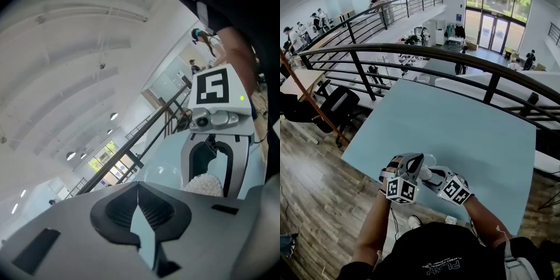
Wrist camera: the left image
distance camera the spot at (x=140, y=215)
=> 0.36m
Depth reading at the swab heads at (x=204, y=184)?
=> 0.08m
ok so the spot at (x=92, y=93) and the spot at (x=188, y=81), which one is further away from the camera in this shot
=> the spot at (x=92, y=93)
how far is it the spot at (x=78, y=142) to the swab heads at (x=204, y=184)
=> 6.57m
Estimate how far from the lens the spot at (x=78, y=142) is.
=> 4.94m
